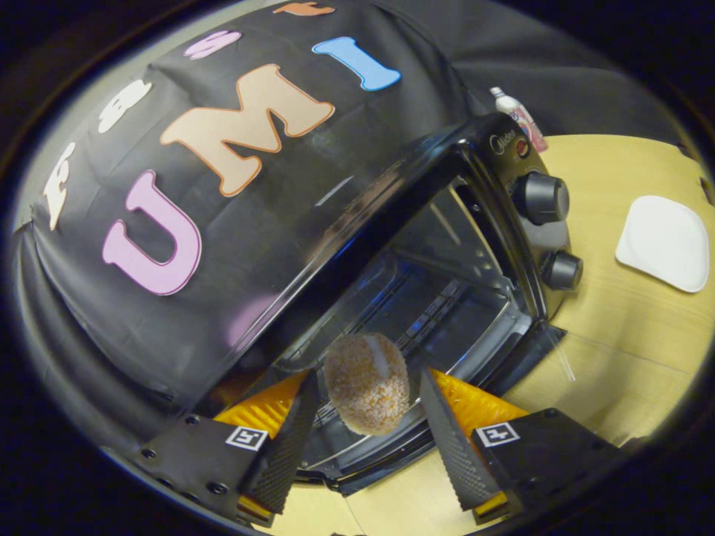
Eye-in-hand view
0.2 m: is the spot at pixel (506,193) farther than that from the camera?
no
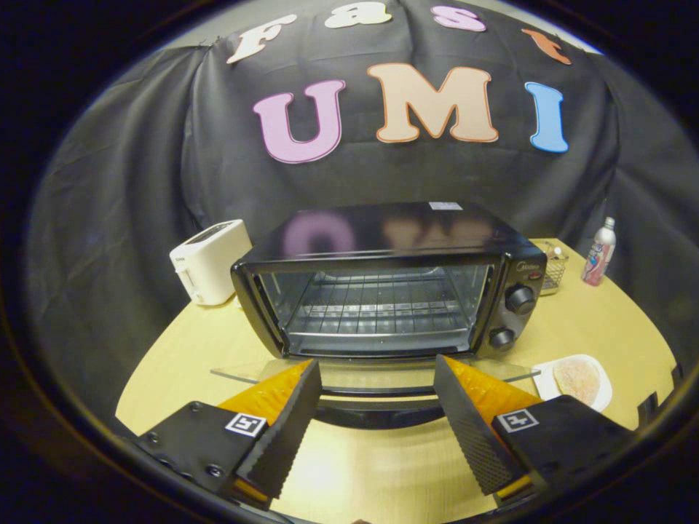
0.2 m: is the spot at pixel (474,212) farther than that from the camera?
yes
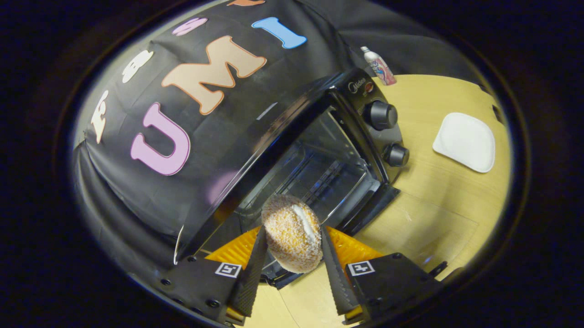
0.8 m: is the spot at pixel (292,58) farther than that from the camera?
no
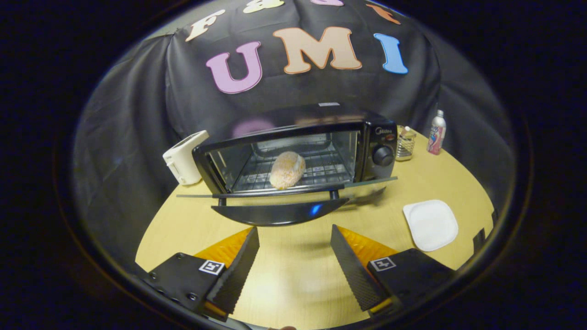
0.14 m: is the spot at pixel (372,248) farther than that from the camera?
no
